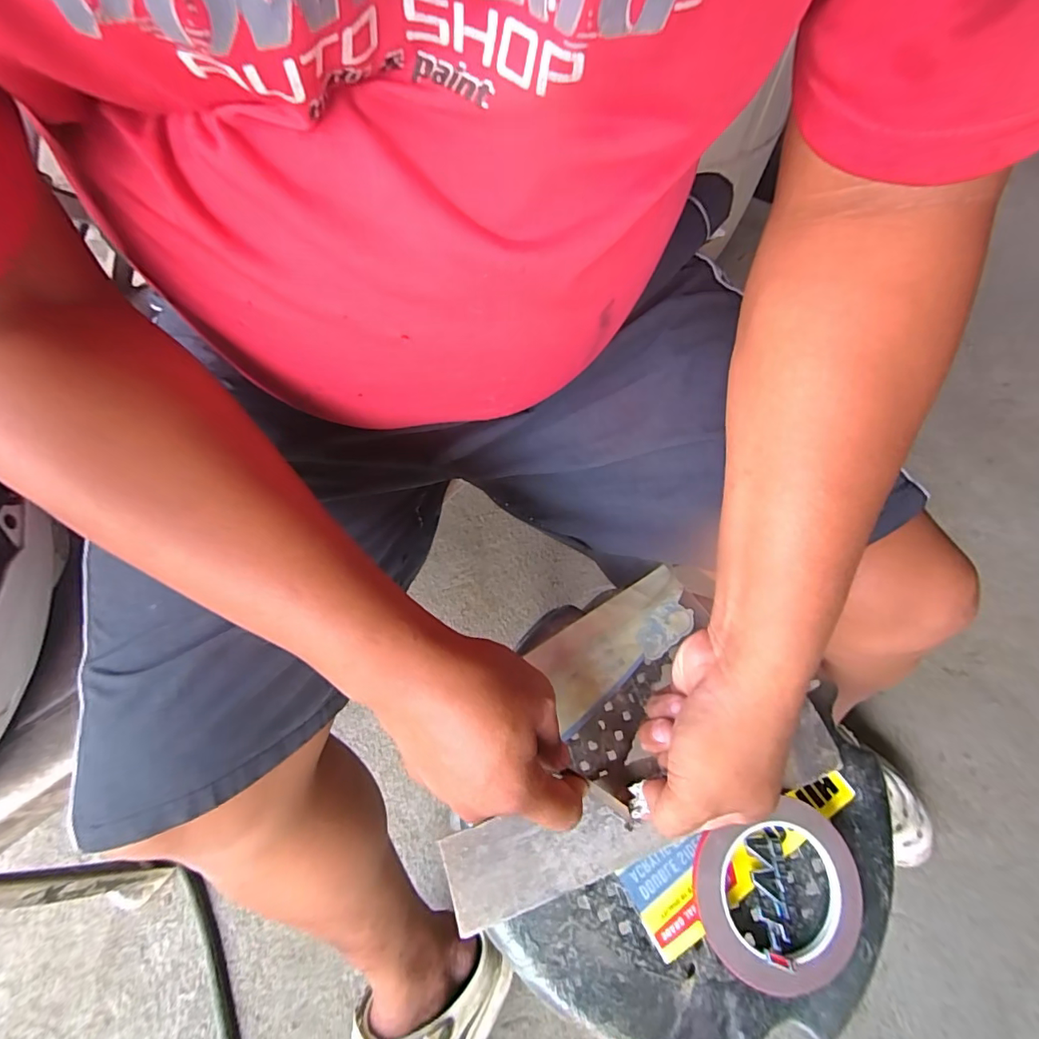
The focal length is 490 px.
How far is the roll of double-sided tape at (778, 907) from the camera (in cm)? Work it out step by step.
Opposite edges: (785, 794), (785, 998)
Real span ≈ 13.8 cm
Span in pixels = 998 − 794 = 204 px
Depth = focal length × real span / span in pixels = 490 × 13.8 / 204 = 33.1 cm
